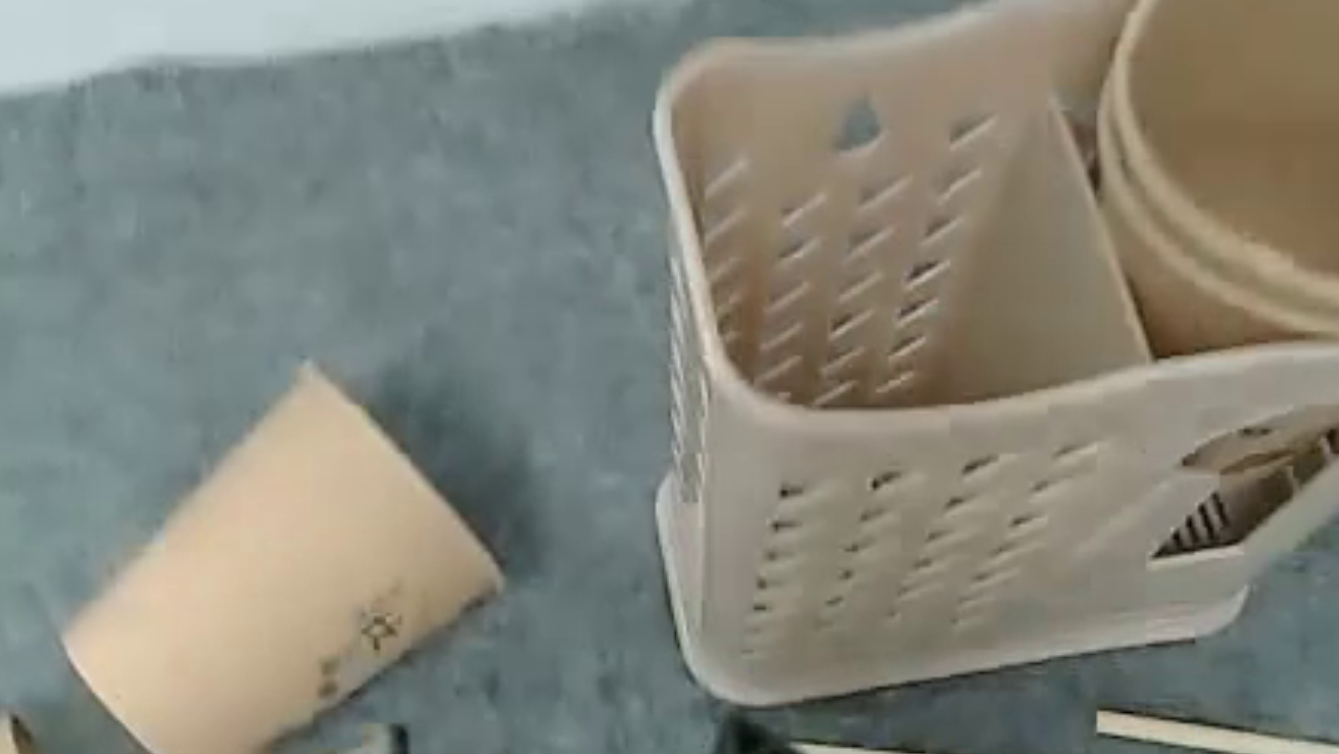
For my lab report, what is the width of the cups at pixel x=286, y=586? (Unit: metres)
0.06
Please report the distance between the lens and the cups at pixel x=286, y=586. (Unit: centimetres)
32
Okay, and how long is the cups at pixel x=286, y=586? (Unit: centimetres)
9
